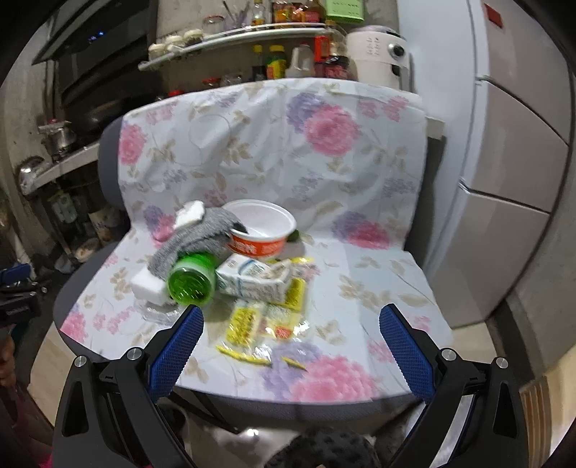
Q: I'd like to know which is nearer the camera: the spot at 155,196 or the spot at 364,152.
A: The spot at 364,152.
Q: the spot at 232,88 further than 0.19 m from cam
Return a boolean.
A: True
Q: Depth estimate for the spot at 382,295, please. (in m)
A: 0.350 m.
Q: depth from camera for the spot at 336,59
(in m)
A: 0.464 m.
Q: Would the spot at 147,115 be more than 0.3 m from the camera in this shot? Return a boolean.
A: True
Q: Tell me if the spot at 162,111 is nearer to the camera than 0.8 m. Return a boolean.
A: True
